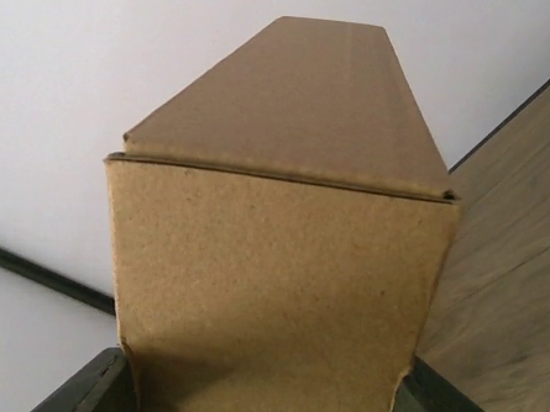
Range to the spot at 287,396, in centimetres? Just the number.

8.5

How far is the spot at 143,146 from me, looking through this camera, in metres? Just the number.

0.069

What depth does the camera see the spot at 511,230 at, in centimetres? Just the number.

41.0

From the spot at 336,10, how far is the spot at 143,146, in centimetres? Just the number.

44.8

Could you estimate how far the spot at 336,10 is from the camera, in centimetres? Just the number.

47.1

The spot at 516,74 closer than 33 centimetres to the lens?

No.

